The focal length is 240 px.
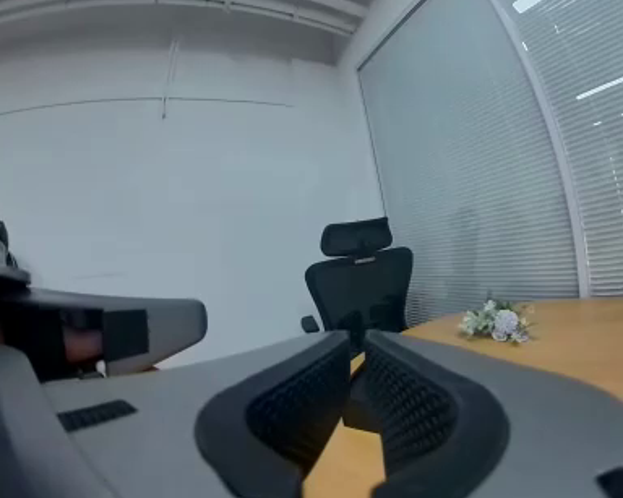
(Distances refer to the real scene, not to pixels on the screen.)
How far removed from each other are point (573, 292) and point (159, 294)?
1825mm

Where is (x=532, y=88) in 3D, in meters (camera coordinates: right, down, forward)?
(0.783, -0.570, 0.543)

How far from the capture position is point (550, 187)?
1.918ft

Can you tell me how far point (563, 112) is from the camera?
0.471 meters

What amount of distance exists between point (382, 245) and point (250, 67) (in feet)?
5.086

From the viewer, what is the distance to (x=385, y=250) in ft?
3.273

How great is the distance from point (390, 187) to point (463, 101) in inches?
25.72

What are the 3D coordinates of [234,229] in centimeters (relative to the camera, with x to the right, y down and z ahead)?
(-43.9, -10.5, 139.4)

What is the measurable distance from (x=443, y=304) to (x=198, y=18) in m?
2.561

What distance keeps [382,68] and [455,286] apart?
1379mm

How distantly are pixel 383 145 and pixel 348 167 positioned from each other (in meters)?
0.342

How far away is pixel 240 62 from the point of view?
4.766 feet

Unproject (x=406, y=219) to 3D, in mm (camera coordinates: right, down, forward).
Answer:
(536, -160, 1311)

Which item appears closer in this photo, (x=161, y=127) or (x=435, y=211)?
(x=435, y=211)

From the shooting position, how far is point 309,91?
1.617 meters

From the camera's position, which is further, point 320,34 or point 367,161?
point 320,34

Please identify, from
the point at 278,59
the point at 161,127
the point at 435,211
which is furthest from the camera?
the point at 278,59

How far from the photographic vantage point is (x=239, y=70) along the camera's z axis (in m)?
1.447

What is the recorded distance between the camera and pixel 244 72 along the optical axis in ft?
4.782

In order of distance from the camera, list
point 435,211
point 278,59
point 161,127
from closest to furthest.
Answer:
point 435,211 → point 161,127 → point 278,59

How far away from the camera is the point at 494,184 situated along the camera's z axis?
0.791 m

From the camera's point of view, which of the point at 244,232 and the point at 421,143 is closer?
the point at 421,143

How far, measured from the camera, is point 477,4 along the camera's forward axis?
59.7 centimetres
